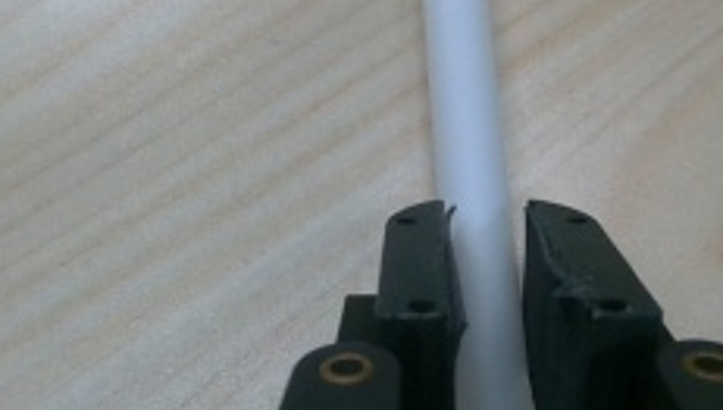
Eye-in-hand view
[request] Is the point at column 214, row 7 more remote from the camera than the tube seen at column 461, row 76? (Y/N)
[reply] Y.
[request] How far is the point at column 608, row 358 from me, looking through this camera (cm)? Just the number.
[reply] 7.1
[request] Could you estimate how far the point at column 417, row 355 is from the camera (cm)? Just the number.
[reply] 7.4
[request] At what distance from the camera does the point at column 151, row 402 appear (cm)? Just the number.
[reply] 11.2
